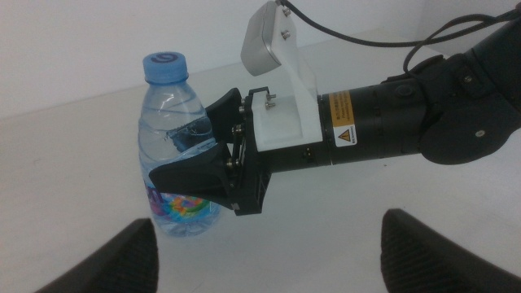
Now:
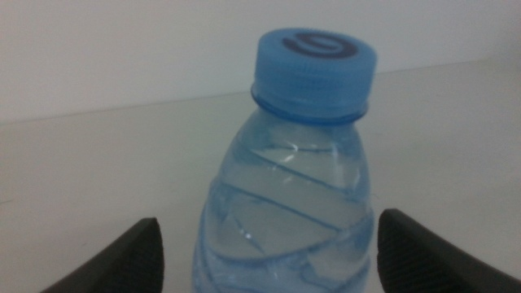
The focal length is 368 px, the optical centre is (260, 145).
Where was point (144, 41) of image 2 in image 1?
[104, 46]
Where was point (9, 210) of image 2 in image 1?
[37, 165]
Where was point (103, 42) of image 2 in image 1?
[76, 51]
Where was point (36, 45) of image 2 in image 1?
[31, 59]
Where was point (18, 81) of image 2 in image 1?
[22, 85]
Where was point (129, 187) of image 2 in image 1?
[108, 145]
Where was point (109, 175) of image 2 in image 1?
[94, 139]
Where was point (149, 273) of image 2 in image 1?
on the gripper
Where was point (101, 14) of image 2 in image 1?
[72, 32]
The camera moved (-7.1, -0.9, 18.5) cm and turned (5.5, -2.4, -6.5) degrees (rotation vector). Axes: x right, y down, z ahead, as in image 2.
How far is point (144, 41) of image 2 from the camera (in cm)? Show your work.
In image 1: (104, 46)
Lens distortion: small
Without the rotation = (104, 46) rotated by (-5.5, 2.4, 6.5) degrees = (135, 69)
Parallax in y = 69 − 41 = 28 px
Pixels from centre = 69 − 145 = -76 px
Depth = (focal length × move down − pixels from centre × move ahead) / parallax = (368 × (-0.9) − (-76) × 18.5) / 28 = (-331.2 − (-1406)) / 28 = 1074.8 / 28 = 38.4 cm
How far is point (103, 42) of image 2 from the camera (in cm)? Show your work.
In image 1: (76, 51)
Lens distortion: small
Without the rotation = (76, 51) rotated by (-5.5, 2.4, 6.5) degrees = (108, 71)
Parallax in y = 71 − 42 = 29 px
Pixels from centre = 71 − 145 = -74 px
Depth = (focal length × move down − pixels from centre × move ahead) / parallax = (368 × (-0.9) − (-74) × 18.5) / 29 = (-331.2 − (-1369)) / 29 = 1037.8 / 29 = 35.8 cm
